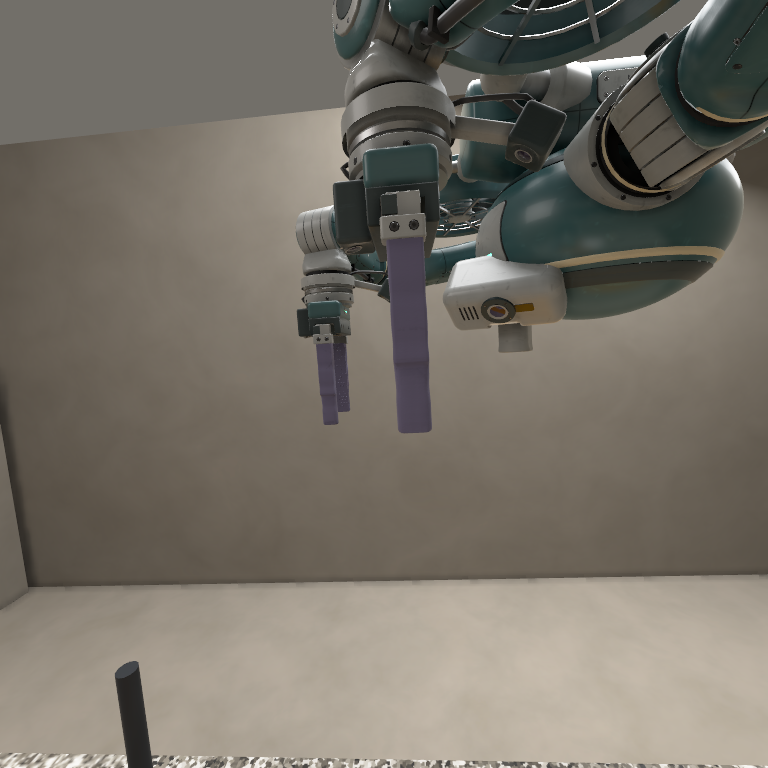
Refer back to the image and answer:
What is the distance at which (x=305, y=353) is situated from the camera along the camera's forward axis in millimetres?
1775

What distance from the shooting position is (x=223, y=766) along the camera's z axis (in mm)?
354

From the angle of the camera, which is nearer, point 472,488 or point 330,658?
point 330,658

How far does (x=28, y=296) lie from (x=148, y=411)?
83.5cm

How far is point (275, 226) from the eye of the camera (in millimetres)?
1722

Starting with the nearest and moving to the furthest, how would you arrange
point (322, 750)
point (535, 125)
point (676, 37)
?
point (535, 125) < point (676, 37) < point (322, 750)

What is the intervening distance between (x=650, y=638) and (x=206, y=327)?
2.344 meters

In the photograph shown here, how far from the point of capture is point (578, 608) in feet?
5.247

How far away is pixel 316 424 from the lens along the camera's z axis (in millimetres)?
1808

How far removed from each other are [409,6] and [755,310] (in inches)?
86.81

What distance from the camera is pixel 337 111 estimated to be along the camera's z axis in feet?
5.417

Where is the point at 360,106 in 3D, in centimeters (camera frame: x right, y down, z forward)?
(-1.3, -15.0, 19.6)

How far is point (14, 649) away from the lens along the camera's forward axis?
156.5 cm

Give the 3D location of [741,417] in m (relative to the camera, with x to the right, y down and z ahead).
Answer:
(1.657, 0.155, 1.675)

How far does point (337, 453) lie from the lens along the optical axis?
181.6 centimetres

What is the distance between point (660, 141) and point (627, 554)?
206.9 cm

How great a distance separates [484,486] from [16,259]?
2606 mm

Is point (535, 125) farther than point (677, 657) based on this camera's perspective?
No

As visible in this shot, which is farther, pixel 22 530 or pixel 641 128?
pixel 22 530

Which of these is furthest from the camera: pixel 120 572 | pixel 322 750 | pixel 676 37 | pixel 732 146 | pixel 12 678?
pixel 120 572

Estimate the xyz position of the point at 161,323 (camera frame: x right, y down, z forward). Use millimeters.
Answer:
(-1112, -302, 1806)

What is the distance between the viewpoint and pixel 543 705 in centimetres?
118.6

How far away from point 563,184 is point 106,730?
1.925 m
